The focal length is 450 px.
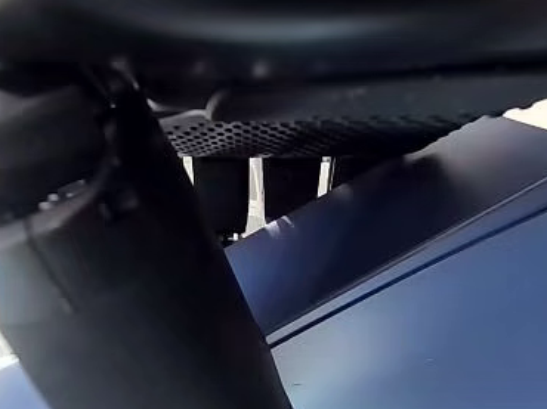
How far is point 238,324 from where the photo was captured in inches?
2.54

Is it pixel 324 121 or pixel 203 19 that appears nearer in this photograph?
pixel 203 19

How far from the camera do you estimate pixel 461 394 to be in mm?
115

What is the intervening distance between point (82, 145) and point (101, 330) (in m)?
0.02

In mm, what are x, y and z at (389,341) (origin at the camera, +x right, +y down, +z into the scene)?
(26, 31, 101)

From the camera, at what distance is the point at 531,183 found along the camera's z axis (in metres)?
0.10

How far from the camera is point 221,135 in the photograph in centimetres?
9.3

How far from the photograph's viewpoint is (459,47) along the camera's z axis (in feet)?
0.18

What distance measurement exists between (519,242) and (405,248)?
0.083 feet

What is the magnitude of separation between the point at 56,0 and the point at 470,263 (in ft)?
0.30

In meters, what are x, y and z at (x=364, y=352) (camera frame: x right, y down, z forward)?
(0.020, 0.033, 0.100)

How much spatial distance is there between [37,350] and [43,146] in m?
0.03

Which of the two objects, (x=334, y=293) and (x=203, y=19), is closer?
(x=203, y=19)

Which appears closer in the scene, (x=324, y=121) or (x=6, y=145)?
(x=6, y=145)

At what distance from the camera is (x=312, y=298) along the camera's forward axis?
0.305 feet

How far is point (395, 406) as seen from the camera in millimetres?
110

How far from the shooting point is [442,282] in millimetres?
100

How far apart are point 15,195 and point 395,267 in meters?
0.07

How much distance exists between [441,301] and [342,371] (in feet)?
0.09

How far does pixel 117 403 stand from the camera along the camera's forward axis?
0.06 m

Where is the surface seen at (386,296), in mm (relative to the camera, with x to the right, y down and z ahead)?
(24, 20, 97)
